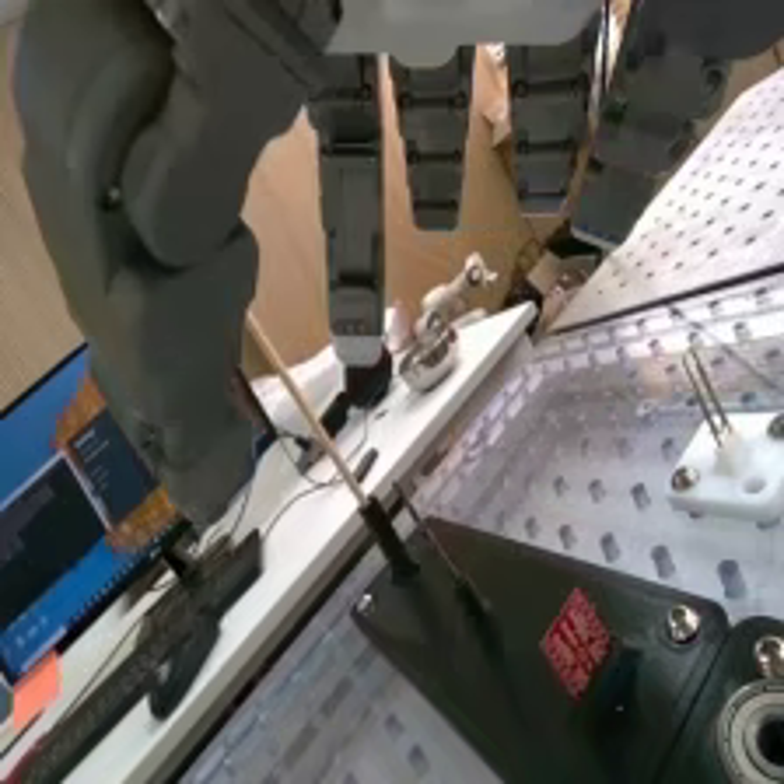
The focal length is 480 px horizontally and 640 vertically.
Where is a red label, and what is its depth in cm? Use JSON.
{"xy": [575, 642], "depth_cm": 14.7}
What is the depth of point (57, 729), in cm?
75.8
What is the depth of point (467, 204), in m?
3.151
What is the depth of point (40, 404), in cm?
85.9
